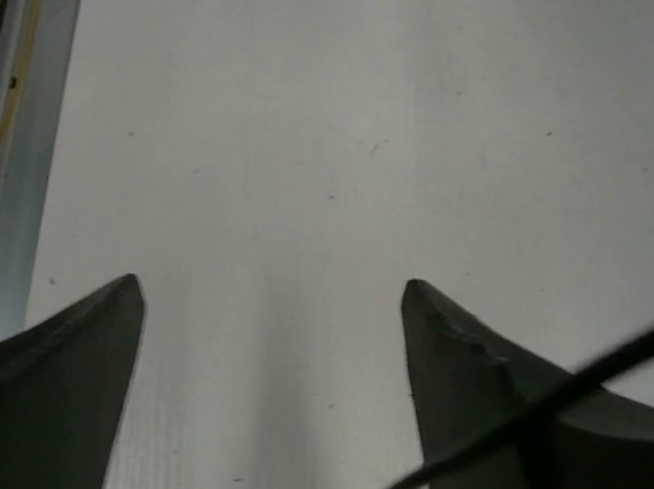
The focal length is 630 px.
[INFO] the metal rail @ <24, 103> z distance from camera (cm): 30
[INFO] the point at <74, 147> camera depth (cm): 30
[INFO] front-most of the point at <68, 106>, the point at <153, 454>: point at <153, 454>
[INFO] distance camera to the point at <522, 126> (cm): 32
